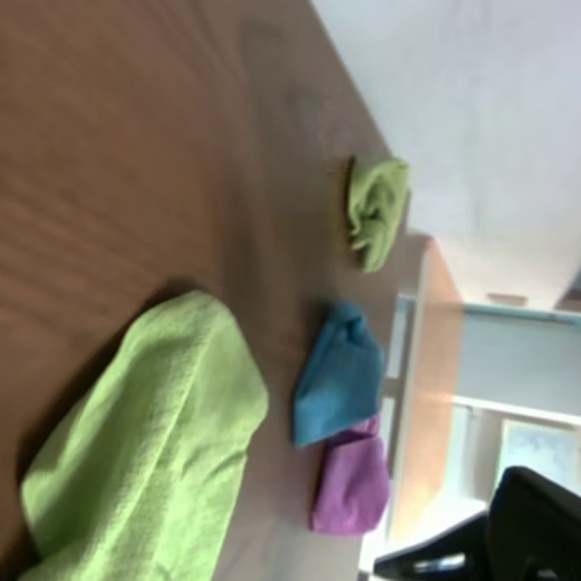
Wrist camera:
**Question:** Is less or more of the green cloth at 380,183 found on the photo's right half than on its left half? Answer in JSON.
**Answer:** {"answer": "more"}

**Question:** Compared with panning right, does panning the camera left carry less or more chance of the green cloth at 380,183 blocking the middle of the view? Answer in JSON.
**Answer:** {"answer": "less"}

